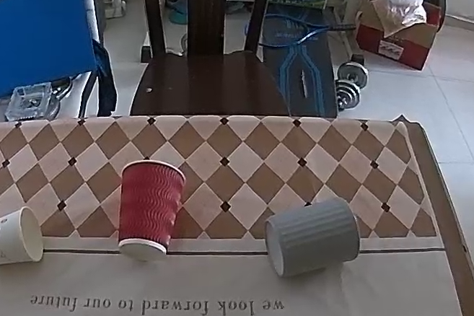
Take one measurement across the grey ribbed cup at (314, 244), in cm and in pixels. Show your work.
Actual span: about 7.8 cm
Edge pixels: (304, 207), (321, 268)
Apparent span = sqrt((321 - 304)^2 + (268 - 207)^2) = 63 px
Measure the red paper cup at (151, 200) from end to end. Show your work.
Actual span: about 12.7 cm
Edge pixels: (148, 259), (154, 160)
Apparent span = sqrt((154 - 148)^2 + (259 - 160)^2) = 99 px
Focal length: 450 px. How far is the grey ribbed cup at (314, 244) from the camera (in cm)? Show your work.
Distance = focal length * actual span / apparent span = 450 * 7.8 / 63 = 55.7 cm
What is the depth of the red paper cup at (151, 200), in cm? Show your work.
Distance = focal length * actual span / apparent span = 450 * 12.7 / 99 = 57.7 cm
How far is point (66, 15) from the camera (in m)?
1.115
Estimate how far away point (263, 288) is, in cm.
56.5
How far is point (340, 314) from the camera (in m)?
0.552
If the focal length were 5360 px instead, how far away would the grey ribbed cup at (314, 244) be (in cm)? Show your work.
Distance = focal length * actual span / apparent span = 5360 * 7.8 / 63 = 663.6 cm
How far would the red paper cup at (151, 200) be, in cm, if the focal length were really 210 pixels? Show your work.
Distance = focal length * actual span / apparent span = 210 * 12.7 / 99 = 26.9 cm
